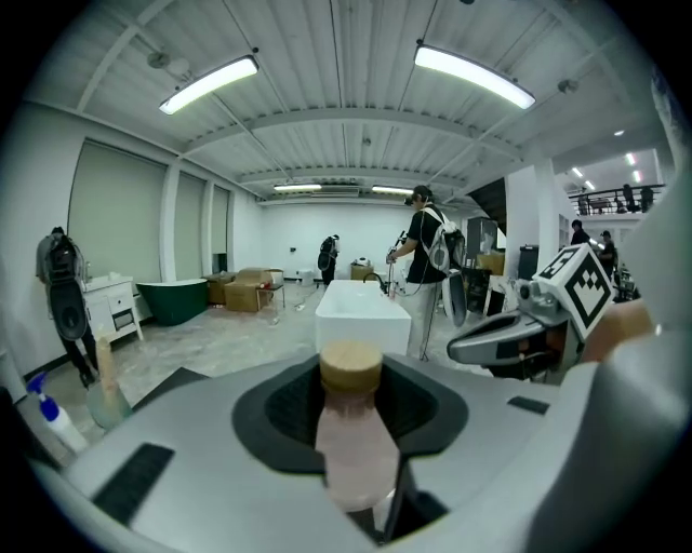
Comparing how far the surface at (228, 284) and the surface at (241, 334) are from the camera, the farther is the surface at (228, 284).
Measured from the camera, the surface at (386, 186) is 3.26 m away.
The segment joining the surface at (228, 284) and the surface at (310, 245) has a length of 2.71 m.
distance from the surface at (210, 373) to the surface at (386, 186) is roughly 4.15 m
